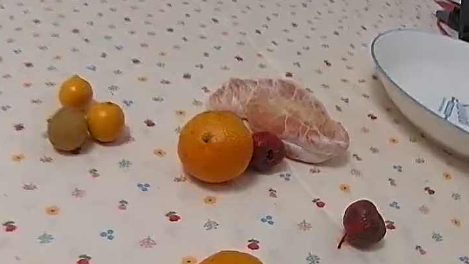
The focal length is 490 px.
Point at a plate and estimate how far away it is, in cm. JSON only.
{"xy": [464, 97], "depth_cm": 44.5}
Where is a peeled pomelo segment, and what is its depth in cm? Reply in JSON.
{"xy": [278, 107], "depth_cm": 33.3}
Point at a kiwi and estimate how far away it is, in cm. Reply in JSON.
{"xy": [67, 127], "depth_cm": 28.0}
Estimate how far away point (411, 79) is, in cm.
44.1
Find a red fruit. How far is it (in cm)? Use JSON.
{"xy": [267, 154], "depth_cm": 30.6}
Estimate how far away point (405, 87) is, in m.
0.430
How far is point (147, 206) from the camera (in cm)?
27.0
